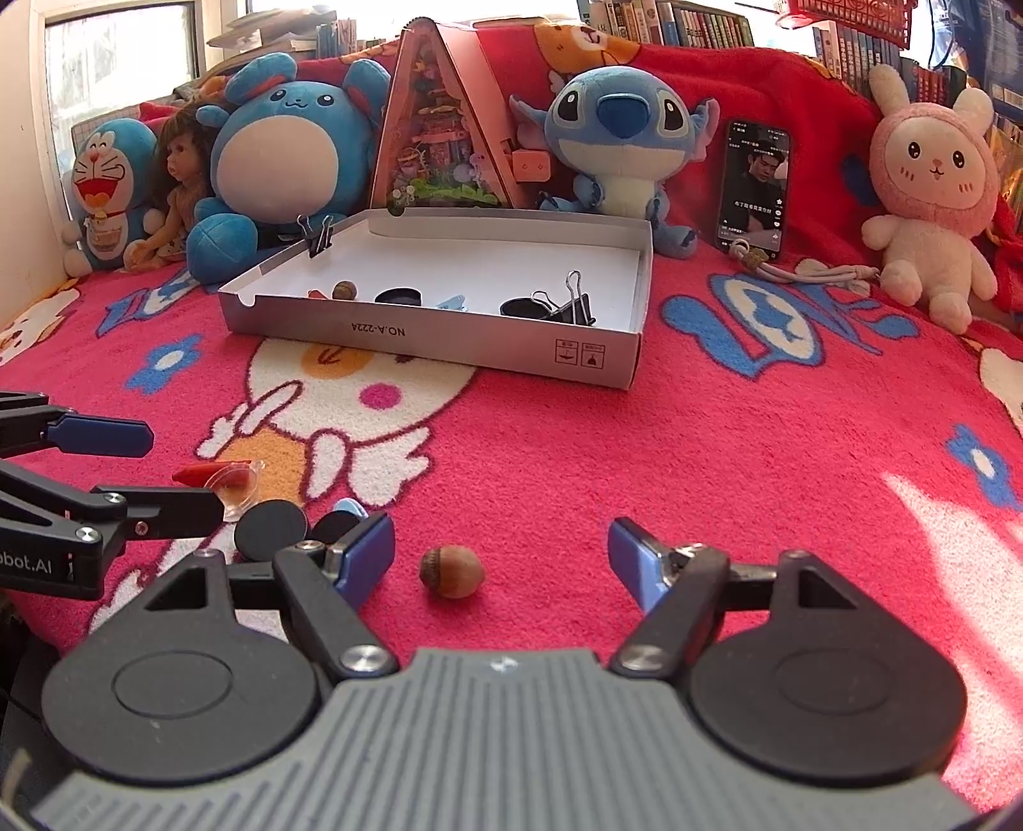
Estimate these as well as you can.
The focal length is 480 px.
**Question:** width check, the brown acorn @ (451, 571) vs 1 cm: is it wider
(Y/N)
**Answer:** Y.

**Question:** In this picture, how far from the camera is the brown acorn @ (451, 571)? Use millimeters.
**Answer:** Roughly 157 mm.

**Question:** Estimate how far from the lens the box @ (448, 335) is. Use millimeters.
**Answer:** Depth: 266 mm.

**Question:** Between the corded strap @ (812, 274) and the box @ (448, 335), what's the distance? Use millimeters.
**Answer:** That's roughly 362 mm.

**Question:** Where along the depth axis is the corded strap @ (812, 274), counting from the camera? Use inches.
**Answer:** Its depth is about 15 in.

